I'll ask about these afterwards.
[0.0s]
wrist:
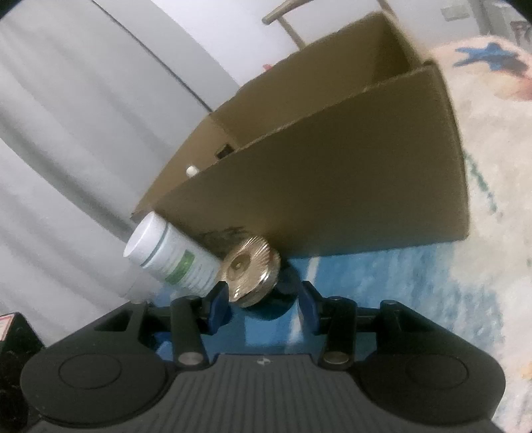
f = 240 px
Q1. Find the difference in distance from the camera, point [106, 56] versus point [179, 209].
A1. 676 millimetres.

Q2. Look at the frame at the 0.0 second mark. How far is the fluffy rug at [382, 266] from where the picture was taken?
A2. 149 millimetres.

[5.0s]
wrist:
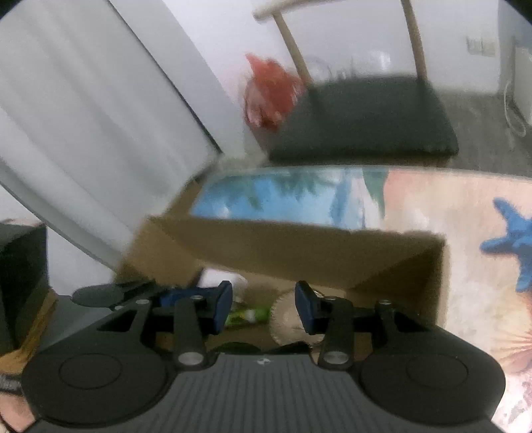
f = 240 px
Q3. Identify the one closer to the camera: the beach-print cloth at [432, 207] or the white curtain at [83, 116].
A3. The beach-print cloth.

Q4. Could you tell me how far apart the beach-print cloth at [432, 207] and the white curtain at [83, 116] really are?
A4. 1179 millimetres.

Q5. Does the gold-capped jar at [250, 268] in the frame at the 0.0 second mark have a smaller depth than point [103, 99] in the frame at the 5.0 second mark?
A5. Yep.

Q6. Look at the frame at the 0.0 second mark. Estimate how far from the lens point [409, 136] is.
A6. 81 millimetres.

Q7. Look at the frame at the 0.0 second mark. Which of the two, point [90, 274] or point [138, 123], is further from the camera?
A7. Point [138, 123].

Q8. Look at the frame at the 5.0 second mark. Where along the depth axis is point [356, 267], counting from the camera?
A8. 182 millimetres.

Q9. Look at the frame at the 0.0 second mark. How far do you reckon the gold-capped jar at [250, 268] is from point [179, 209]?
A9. 78 millimetres.

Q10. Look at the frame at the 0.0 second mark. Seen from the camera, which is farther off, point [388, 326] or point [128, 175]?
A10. Point [128, 175].

